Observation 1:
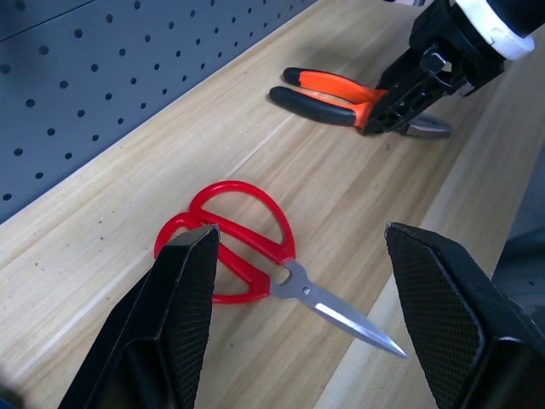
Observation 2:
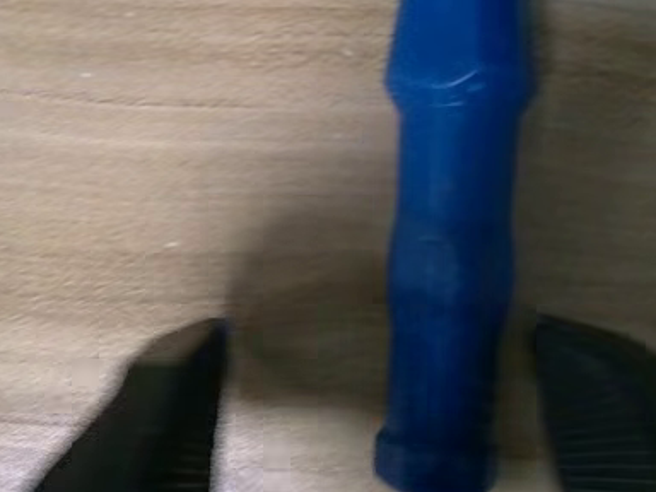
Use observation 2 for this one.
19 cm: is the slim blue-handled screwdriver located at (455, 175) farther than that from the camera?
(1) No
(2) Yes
(1)
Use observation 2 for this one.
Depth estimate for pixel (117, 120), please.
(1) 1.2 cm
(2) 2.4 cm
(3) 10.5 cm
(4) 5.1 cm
(3)
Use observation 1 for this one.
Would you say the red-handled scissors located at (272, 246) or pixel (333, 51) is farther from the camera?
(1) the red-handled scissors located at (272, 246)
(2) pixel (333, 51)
(2)
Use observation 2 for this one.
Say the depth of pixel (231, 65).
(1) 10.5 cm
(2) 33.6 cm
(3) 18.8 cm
(1)
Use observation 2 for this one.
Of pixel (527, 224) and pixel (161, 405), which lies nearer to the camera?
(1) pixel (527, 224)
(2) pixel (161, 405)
(2)
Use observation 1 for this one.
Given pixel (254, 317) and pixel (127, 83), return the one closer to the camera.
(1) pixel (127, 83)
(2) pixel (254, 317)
(2)
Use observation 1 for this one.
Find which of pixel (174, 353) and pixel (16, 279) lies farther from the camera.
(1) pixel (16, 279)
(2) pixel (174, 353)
(1)
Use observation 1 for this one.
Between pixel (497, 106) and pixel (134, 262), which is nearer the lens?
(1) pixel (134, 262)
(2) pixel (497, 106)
(1)
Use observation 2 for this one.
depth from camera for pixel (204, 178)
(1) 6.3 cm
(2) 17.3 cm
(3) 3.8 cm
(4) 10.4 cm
(4)
